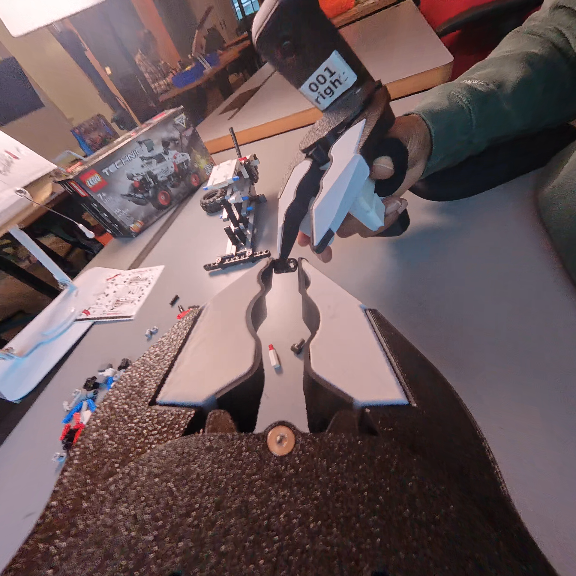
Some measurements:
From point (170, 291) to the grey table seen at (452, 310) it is 351 mm.
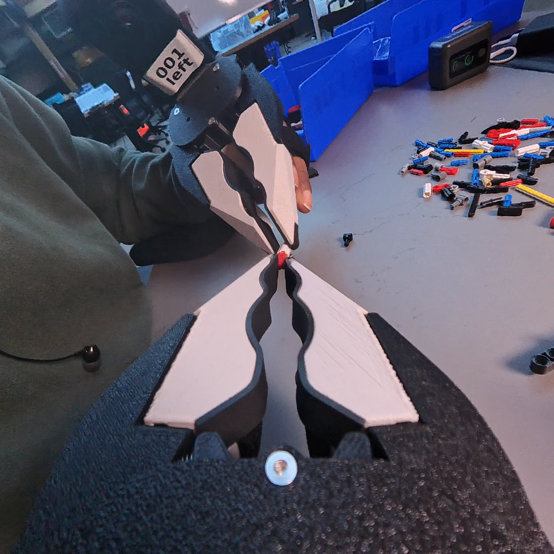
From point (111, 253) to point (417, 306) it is 308 mm.
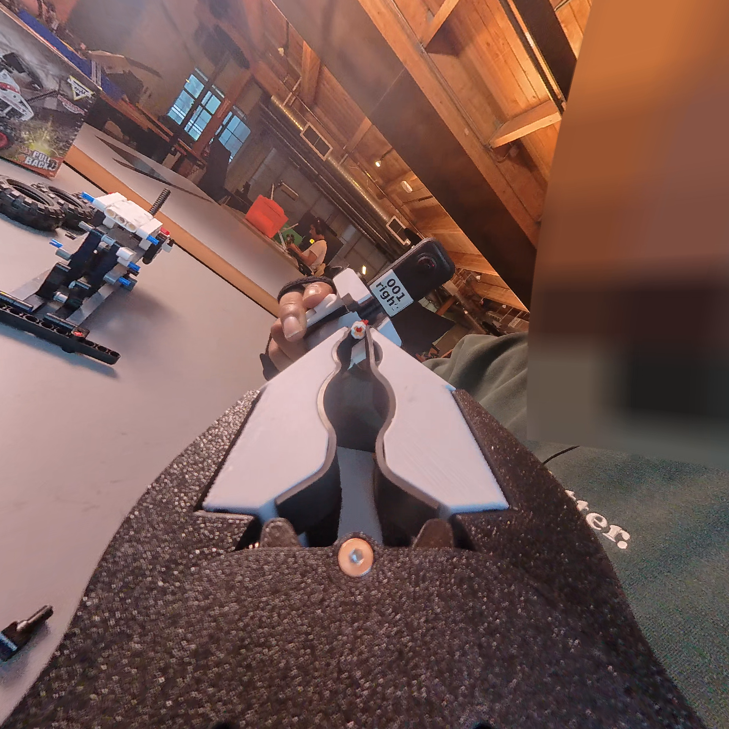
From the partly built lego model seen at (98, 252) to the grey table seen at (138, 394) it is 154 mm.
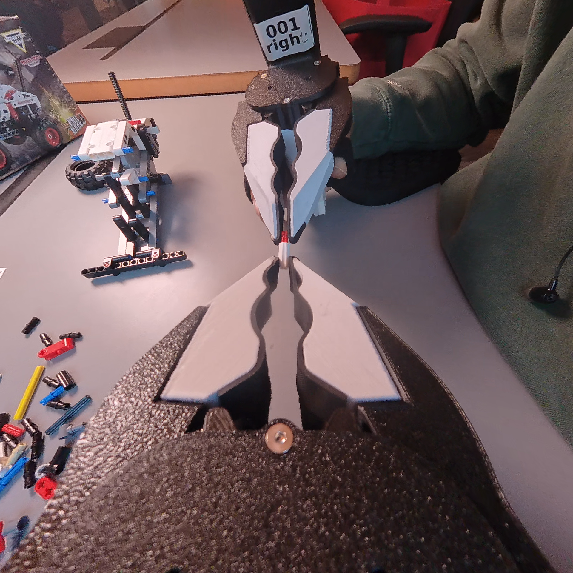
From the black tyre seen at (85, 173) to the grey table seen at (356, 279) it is 377 mm.
